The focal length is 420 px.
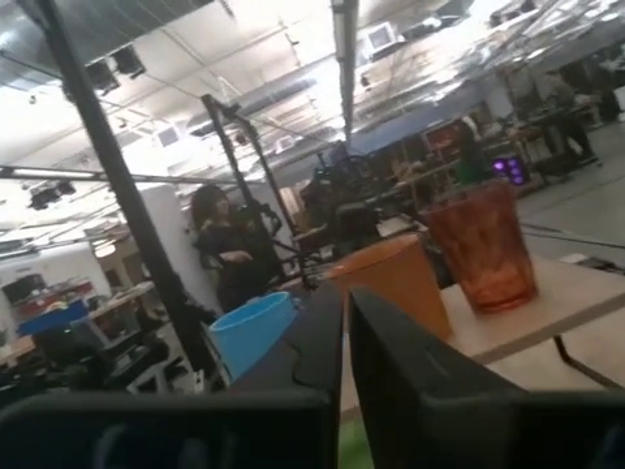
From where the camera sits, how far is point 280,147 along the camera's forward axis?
4.413 meters

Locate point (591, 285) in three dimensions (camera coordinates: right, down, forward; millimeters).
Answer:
(244, 45, 369)

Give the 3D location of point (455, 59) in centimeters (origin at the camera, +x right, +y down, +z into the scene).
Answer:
(151.3, -186.0, 448.3)

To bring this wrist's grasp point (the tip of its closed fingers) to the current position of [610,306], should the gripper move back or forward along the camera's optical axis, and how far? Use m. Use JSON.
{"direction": "forward", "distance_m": 0.228}

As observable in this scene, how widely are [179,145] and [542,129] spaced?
3.782 meters

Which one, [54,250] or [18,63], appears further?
[54,250]

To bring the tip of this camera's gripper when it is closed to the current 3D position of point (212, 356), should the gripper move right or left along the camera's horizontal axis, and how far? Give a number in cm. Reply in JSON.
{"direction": "left", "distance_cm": 19.8}

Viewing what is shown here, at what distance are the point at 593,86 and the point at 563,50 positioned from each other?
0.498 m

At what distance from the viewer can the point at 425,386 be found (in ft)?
0.200

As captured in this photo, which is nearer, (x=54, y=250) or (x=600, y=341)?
(x=600, y=341)

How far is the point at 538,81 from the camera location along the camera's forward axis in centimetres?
448.2

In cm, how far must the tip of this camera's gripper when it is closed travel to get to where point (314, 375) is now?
4.8

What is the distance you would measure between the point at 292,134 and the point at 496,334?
421.8cm

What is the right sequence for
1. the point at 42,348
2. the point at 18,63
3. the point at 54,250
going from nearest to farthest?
1. the point at 42,348
2. the point at 18,63
3. the point at 54,250

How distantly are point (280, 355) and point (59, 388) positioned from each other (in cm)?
82.1

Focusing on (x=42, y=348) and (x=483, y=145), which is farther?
(x=483, y=145)

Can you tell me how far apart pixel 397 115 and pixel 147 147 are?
8.459ft

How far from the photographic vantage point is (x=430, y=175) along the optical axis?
452.2 centimetres

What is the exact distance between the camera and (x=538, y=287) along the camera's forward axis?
0.416 m

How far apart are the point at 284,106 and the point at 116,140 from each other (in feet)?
12.377

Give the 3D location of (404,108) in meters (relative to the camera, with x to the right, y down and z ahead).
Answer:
(0.977, -1.341, 4.521)

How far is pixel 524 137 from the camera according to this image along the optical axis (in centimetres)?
449.8

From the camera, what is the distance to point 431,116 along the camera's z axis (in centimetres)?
452.1

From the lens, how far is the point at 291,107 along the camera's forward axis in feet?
14.399

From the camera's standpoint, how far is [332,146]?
14.615 feet

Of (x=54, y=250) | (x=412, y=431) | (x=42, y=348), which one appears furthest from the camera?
(x=54, y=250)

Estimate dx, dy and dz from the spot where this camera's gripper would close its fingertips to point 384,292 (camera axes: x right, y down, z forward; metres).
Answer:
(0.055, 0.034, 0.275)
